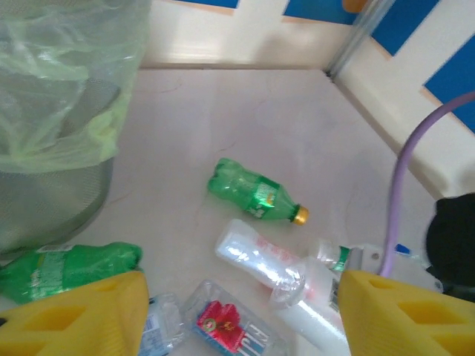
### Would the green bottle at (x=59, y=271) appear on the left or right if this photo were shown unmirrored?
Left.

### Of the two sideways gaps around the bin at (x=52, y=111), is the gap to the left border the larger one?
No.

